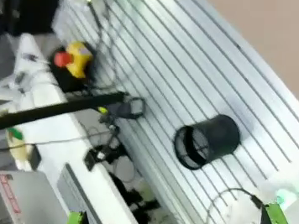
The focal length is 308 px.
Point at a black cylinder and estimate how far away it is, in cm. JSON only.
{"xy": [207, 141], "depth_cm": 50.3}
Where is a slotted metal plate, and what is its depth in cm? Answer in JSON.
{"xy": [223, 73], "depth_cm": 55.0}
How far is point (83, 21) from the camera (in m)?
0.846
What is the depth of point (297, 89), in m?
0.314
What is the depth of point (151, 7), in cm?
64.2
